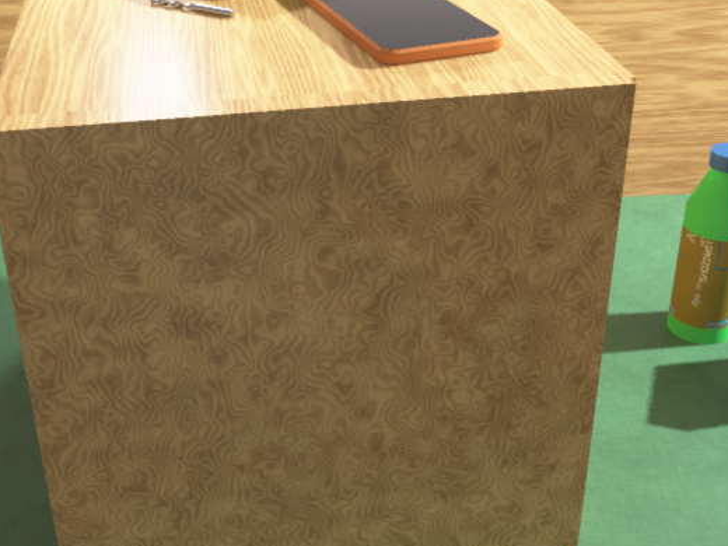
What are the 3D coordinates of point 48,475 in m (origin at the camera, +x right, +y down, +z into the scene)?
(-0.165, 0.106, 0.563)

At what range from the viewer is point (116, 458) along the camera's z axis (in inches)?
22.29

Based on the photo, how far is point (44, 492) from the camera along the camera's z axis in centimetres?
75.5

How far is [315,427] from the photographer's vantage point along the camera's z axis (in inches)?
22.82

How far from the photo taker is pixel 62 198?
488mm

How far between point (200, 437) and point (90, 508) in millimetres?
74

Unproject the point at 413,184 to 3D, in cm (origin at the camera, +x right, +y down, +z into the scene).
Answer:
(2.4, -4.2, 51.7)

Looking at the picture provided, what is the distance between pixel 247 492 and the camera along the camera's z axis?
593 mm

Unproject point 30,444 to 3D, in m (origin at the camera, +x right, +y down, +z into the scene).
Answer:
(-0.248, 0.128, 0.800)

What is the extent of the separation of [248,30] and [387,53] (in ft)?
0.32

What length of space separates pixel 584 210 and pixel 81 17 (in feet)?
0.99

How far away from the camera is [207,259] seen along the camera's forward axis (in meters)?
0.52

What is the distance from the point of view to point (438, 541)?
637mm

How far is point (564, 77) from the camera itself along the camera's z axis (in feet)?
1.70

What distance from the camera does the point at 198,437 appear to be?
1.866ft
